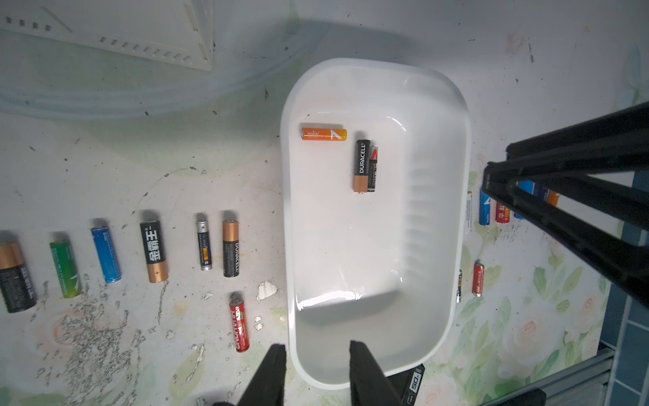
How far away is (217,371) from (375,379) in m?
0.225

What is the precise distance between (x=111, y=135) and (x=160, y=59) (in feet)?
0.222

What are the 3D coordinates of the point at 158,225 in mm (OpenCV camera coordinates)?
(-133, 7, 190)

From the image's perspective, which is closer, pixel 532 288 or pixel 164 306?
pixel 164 306

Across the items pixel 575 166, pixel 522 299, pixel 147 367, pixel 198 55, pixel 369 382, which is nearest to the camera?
pixel 369 382

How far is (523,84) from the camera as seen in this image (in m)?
0.282

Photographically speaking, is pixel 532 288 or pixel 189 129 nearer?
pixel 189 129

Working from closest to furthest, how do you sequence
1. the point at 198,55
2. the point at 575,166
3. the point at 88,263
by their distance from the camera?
the point at 575,166 → the point at 198,55 → the point at 88,263

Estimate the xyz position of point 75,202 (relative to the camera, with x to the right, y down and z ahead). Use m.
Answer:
(-0.191, -0.010, 0.179)

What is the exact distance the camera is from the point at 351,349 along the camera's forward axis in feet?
0.290

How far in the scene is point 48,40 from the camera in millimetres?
159

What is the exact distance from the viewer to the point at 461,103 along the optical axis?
188 millimetres

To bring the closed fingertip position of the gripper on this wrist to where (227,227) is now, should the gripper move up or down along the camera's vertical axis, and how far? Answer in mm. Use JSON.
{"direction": "up", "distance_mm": 40}

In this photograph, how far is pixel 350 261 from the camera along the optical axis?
248 mm

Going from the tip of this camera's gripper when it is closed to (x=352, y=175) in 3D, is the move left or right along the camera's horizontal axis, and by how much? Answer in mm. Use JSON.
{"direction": "right", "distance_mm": 35}

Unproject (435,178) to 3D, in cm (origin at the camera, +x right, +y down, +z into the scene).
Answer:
(11.8, -3.5, 22.8)

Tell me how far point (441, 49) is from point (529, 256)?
30.4 cm

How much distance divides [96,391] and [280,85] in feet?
1.005

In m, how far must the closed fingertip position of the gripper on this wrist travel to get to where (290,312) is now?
0.082

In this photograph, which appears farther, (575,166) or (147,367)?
(147,367)

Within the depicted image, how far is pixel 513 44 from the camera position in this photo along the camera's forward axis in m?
0.267

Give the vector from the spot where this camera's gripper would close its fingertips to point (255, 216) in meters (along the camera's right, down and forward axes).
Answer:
(-0.060, -0.049, 0.123)

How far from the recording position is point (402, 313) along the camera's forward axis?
25.8cm

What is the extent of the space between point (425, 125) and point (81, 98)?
11.38 inches

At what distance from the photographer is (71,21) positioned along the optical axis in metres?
0.138

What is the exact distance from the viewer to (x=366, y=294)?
26.1 cm

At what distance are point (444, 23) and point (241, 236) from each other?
0.959 feet
